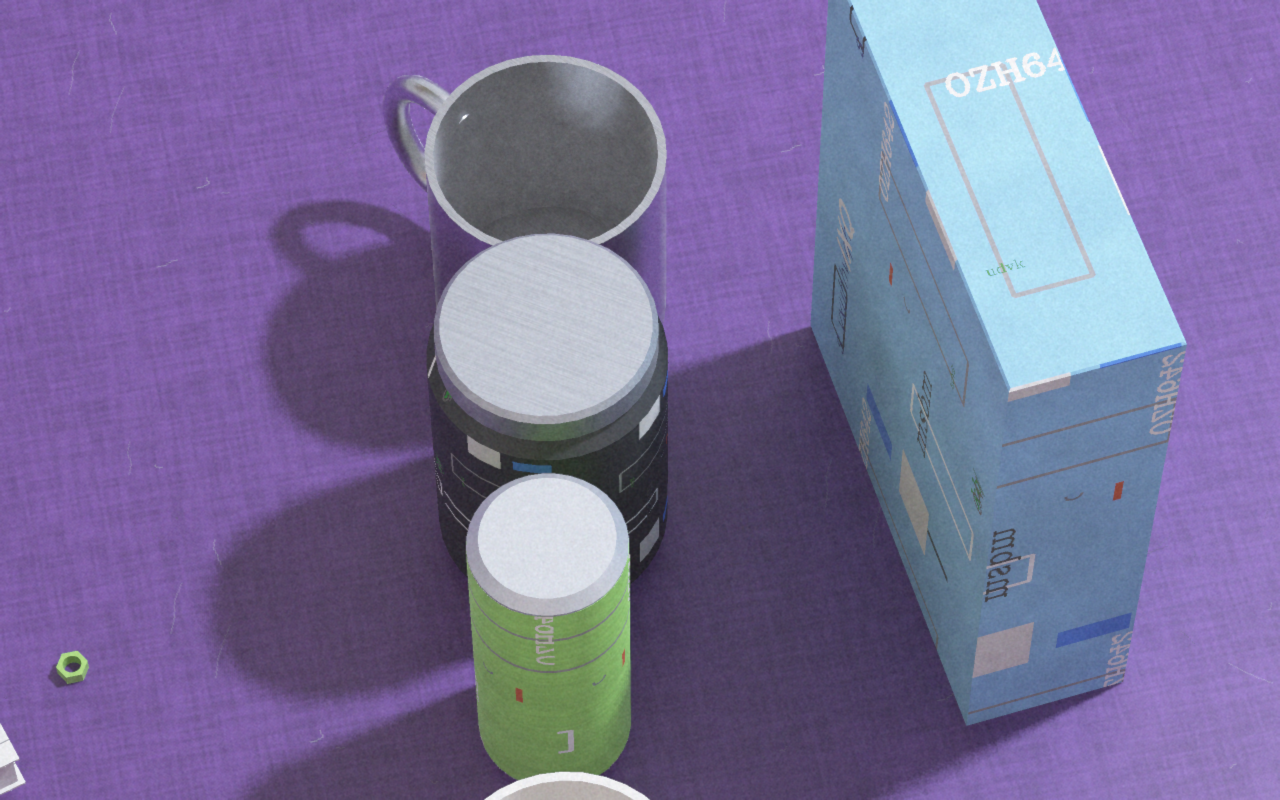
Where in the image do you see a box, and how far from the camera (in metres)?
[992, 340], 1.405 metres

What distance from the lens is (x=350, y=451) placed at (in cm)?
164.7

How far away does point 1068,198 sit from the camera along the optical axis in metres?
1.432

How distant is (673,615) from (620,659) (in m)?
0.094

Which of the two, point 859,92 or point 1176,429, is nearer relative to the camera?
point 859,92

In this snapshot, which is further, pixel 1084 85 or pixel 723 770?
pixel 1084 85

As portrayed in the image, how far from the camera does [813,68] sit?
5.691ft

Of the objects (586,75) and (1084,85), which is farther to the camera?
(1084,85)

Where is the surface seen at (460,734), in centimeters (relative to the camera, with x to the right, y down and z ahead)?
(-6.3, 11.7, 158.8)

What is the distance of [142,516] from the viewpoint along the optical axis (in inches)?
64.32

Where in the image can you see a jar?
(550,384)

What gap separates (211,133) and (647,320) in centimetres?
26.9

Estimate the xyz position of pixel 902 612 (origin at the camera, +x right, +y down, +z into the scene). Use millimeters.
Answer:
(93, 75, 1612)

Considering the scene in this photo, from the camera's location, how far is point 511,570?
1.469m

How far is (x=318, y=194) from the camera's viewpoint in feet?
5.595

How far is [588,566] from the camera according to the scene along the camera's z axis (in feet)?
4.820

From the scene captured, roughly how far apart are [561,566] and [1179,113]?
0.379m

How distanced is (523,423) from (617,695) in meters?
0.103

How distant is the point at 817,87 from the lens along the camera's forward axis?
5.676 feet
